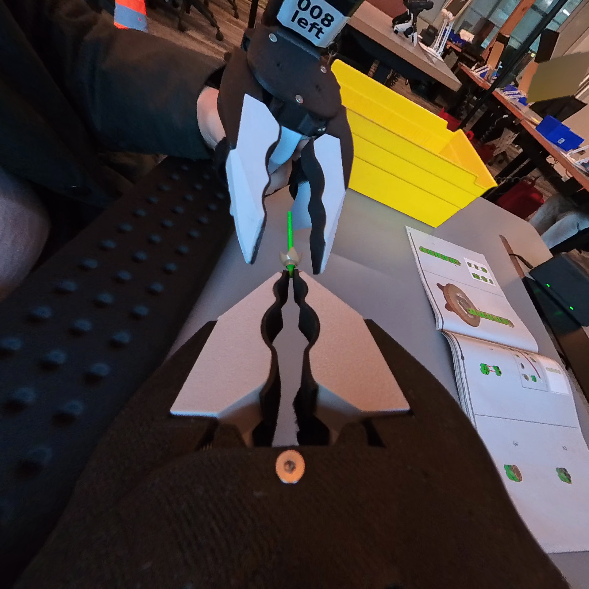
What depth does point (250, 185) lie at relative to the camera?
0.469 feet

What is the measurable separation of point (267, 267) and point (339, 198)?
11.3 cm

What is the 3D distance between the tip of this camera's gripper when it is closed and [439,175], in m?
0.346

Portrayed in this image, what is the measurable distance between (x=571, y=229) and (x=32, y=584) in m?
2.863

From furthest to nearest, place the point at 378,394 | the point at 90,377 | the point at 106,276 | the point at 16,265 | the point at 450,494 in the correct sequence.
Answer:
the point at 16,265, the point at 106,276, the point at 90,377, the point at 378,394, the point at 450,494

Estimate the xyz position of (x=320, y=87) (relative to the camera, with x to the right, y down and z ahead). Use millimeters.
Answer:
(19, -149, 178)

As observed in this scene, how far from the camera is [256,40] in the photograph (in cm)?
15.7

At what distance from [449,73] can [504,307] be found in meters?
1.570

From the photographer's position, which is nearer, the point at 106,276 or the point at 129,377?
the point at 129,377

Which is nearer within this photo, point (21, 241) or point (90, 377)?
point (90, 377)

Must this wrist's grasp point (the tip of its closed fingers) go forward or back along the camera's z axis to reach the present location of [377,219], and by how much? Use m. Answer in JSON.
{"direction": "forward", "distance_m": 0.243}

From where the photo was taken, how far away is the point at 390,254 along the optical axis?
355 mm

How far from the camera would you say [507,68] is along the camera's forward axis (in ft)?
7.225

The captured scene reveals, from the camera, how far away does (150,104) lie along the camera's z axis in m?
0.242

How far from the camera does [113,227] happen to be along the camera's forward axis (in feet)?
0.652

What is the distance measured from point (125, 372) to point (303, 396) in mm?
126

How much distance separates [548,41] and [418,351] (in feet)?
12.103

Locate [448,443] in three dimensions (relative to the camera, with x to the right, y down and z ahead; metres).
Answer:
(0.036, 0.035, 0.058)

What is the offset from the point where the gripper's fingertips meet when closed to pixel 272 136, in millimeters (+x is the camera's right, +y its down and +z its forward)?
(-12, -87, 3)

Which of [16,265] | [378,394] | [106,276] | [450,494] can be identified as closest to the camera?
[450,494]

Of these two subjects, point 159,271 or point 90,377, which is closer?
point 90,377

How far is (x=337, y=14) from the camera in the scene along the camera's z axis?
15.2 centimetres

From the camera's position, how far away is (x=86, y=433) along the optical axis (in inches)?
5.09

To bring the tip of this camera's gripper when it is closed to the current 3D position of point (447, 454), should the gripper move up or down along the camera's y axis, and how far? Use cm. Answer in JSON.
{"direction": "down", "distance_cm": 4.9}

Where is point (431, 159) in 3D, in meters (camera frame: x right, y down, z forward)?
(0.195, -0.192, 0.352)

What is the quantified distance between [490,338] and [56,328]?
1.443 ft

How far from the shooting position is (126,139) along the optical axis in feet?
0.898
